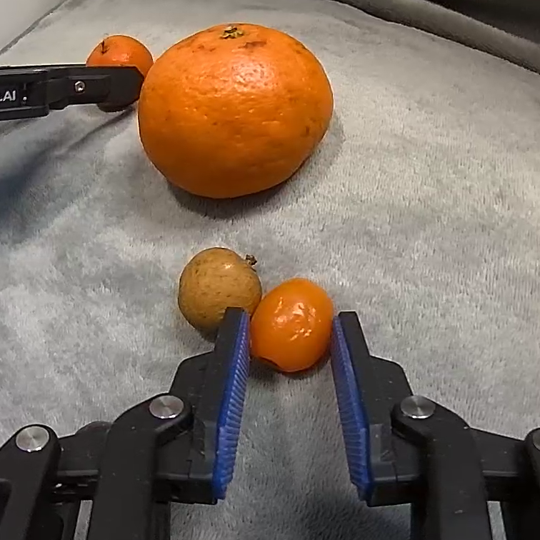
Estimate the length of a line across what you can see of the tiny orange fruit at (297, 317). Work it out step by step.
Physical size: about 2.7 cm
Endpoints: (271, 366), (316, 284)
Size in pixels = sqrt((316 - 271)^2 + (366 - 284)^2) = 94 px
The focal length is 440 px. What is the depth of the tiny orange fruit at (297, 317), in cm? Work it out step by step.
Depth = focal length * physical size / size in pixels = 440 * 2.7 / 94 = 12.6 cm
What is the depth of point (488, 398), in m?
0.110
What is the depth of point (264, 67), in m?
0.141
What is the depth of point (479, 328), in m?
0.123
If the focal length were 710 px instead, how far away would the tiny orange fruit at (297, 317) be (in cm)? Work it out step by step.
Depth = focal length * physical size / size in pixels = 710 * 2.7 / 94 = 20.4 cm
